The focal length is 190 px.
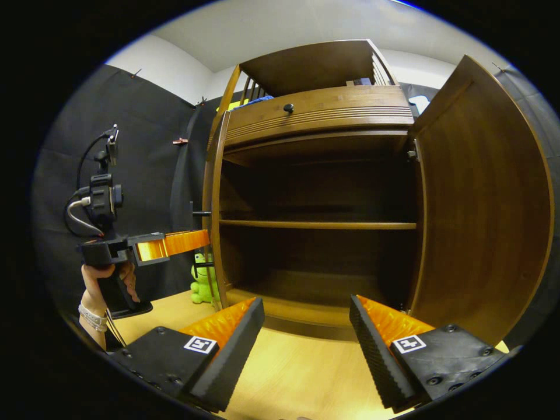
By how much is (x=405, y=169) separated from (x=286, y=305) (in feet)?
1.69

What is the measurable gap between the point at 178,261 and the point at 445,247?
125.2 cm

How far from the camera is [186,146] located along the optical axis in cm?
110.0

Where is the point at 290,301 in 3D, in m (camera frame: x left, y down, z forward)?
(-0.022, 0.316, 0.506)

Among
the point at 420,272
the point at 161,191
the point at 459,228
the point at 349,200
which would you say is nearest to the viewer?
the point at 459,228

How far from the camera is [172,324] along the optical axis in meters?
0.46

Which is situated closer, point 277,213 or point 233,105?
point 277,213

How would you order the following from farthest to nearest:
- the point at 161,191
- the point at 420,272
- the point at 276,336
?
the point at 161,191 → the point at 276,336 → the point at 420,272

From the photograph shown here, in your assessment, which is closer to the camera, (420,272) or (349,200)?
(420,272)

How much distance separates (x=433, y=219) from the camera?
218mm

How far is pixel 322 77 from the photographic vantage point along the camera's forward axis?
0.70 metres

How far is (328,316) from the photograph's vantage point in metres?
0.40

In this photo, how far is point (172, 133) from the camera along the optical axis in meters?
1.03

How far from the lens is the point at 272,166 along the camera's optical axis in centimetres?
71.4

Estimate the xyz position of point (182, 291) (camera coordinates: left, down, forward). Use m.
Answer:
(0.650, 0.578, 0.987)

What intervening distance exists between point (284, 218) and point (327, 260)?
0.27 meters

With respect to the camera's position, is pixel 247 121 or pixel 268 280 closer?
pixel 247 121

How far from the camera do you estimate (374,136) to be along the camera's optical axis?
34.0cm

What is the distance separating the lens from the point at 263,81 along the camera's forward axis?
0.78 meters

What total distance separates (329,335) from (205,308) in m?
0.49

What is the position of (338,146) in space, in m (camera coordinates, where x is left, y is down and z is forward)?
(-0.147, -0.190, 0.446)

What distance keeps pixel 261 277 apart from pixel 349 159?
2.015ft

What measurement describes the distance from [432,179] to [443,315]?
9.32 inches
